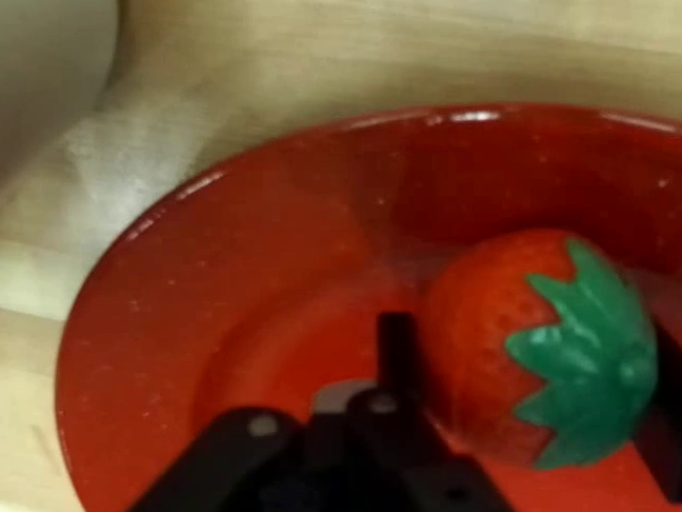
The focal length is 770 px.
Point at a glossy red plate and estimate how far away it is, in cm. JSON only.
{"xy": [182, 269], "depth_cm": 16.8}
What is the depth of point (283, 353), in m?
0.19
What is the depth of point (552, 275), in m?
0.13
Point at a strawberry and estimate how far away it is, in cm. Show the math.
Location: (481, 354)
Endpoints: (527, 230), (549, 469)
Size in the image = √((549 - 527)² + (469 - 230)²) = 240 px
Physical size ≈ 4.3 cm
Depth = focal length × physical size / size in the image = 770 × 4.3 / 240 = 13.8 cm
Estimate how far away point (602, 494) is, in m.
0.20
